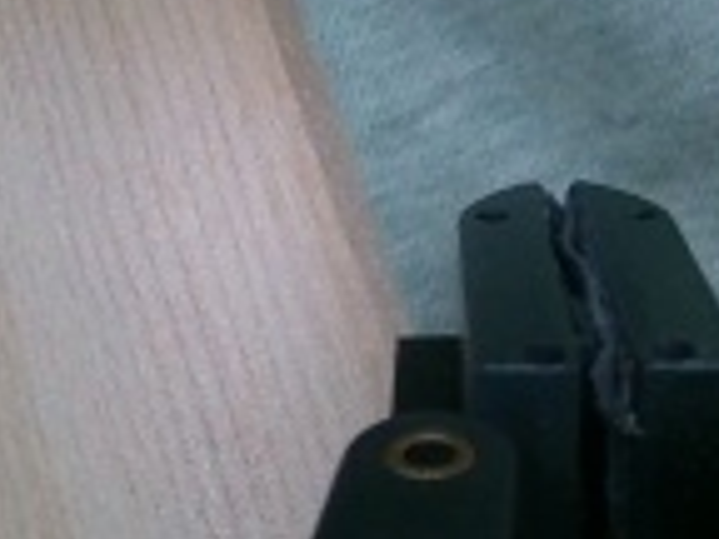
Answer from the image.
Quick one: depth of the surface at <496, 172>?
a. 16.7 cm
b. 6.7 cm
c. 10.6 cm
c
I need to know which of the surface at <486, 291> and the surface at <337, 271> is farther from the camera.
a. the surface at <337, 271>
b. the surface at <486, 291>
a
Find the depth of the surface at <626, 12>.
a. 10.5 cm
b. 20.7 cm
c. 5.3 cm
a
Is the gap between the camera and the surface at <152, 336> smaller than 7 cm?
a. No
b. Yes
a
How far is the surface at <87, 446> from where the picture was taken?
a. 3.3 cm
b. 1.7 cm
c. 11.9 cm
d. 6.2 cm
c
